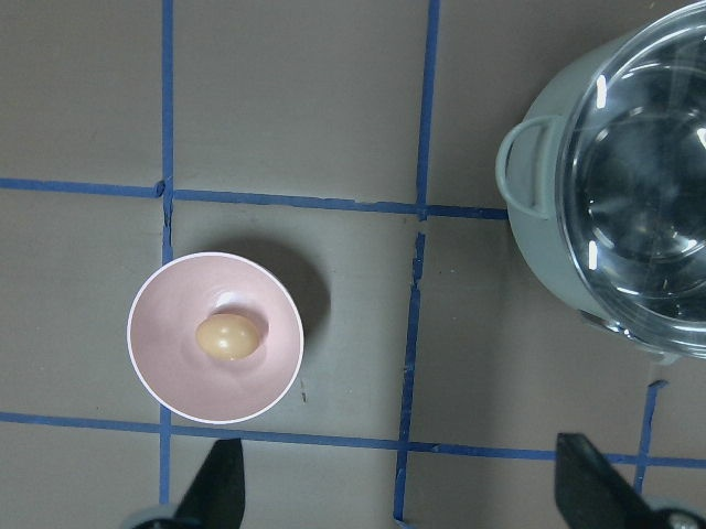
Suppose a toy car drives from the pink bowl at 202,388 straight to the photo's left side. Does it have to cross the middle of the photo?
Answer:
No
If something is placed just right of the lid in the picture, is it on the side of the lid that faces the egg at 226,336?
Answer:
No
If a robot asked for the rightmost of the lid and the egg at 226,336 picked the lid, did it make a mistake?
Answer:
No
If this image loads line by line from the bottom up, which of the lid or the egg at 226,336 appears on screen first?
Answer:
The egg
